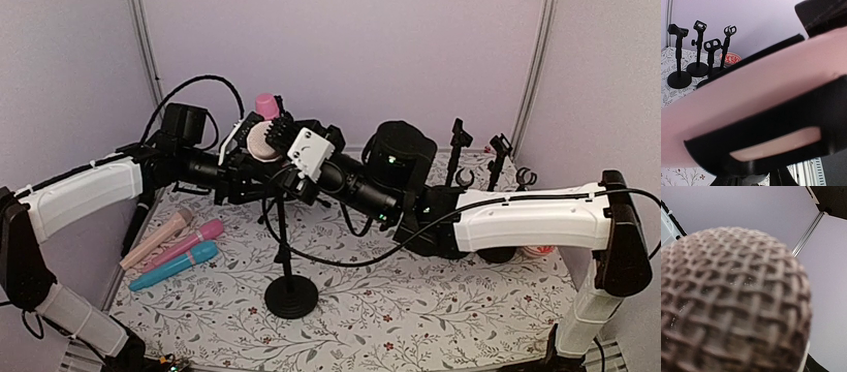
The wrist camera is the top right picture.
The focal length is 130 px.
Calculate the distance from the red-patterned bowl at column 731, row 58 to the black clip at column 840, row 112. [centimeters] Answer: approx. 70.0 centimeters
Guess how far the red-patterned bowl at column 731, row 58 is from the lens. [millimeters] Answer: approx. 696 millimeters
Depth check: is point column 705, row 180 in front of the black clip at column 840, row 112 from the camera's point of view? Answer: no
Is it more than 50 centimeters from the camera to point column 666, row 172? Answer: no
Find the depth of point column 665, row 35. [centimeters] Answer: approx. 65.3 centimeters
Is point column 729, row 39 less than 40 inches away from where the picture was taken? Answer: yes
